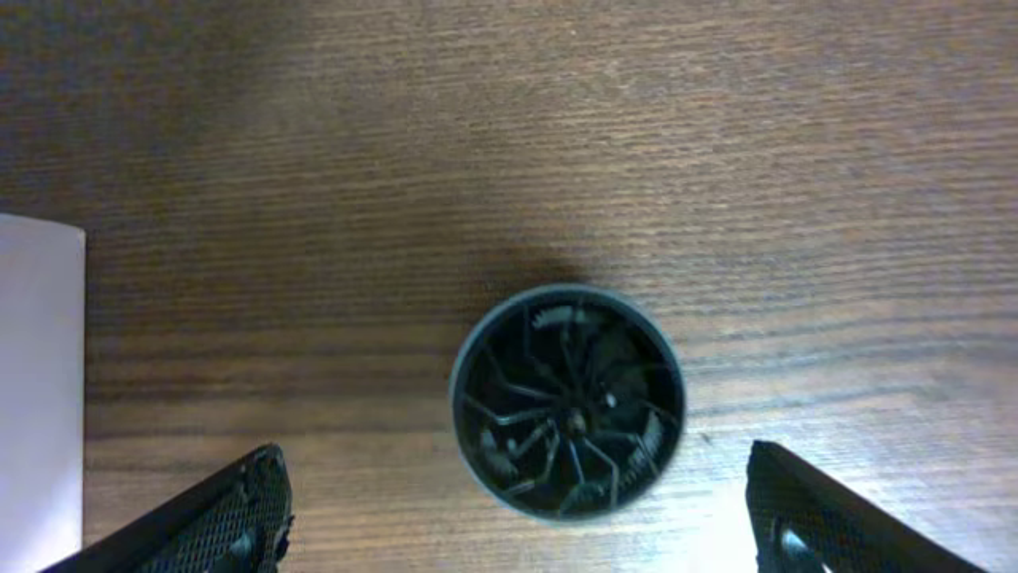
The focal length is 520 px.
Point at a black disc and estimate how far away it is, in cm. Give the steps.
Position in the image: (567, 379)
Edges: (567, 285), (567, 519)
Apparent span = 519 − 285 = 234 px
True span ≈ 5.0 cm
Distance from the camera = focal length × true span / apparent span = 520 × 5.0 / 234 = 11.1 cm
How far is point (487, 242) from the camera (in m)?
0.138
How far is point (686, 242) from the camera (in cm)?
13.6
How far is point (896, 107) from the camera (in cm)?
13.6
